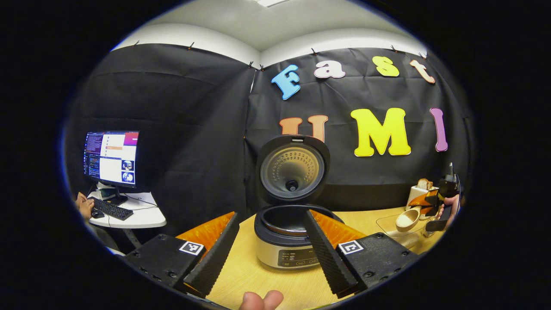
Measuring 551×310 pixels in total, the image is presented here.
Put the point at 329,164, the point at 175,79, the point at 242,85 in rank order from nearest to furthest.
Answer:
1. the point at 329,164
2. the point at 175,79
3. the point at 242,85

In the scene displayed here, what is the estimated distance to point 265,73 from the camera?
1005 millimetres

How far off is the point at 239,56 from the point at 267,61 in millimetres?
289

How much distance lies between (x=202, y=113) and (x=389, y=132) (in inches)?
43.23

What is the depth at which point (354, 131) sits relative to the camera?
2.075ft

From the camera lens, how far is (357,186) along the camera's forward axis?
599 mm

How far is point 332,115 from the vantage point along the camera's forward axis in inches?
27.90

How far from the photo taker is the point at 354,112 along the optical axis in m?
0.621

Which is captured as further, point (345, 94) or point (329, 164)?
point (345, 94)

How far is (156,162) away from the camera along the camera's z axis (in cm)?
56.8

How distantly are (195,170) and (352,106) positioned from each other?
1023 mm

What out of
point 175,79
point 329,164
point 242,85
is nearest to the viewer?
point 329,164

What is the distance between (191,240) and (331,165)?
0.724 meters

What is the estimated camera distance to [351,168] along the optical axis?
0.629 meters

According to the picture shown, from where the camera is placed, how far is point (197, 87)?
692 millimetres

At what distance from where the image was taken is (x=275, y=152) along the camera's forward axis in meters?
0.375

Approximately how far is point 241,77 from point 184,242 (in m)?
1.219

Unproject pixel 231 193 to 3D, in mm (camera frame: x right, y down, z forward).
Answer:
(-303, 295, 910)

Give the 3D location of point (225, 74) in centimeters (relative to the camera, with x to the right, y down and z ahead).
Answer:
(-37.9, -72.5, 82.7)

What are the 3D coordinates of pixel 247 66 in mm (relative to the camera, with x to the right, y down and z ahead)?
(-245, -927, 966)

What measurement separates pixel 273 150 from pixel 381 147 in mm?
573

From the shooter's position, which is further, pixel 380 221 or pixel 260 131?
pixel 260 131

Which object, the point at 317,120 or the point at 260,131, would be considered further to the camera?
the point at 260,131
